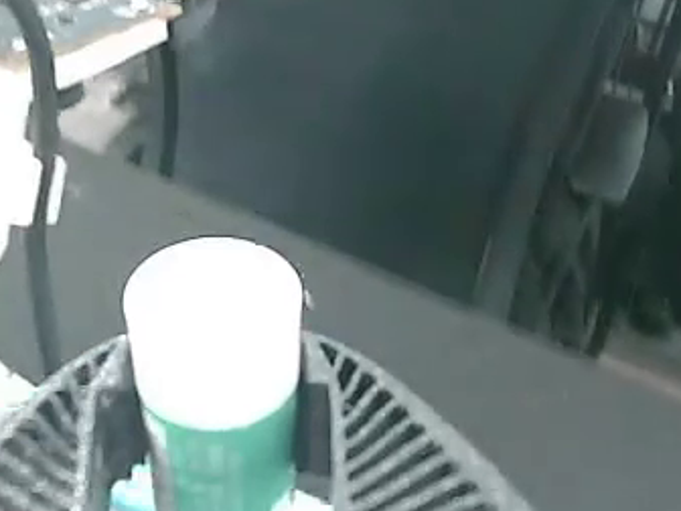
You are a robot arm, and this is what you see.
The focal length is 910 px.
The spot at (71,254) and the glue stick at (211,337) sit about 43 centimeters from each other.
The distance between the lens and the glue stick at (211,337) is 11 centimeters.
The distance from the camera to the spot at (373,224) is 80 centimeters.
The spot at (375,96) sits 73 centimeters from the camera.
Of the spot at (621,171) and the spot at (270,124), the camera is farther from the spot at (621,171).
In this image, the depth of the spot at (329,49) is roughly 72 centimeters.
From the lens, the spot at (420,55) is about 70 centimeters away.
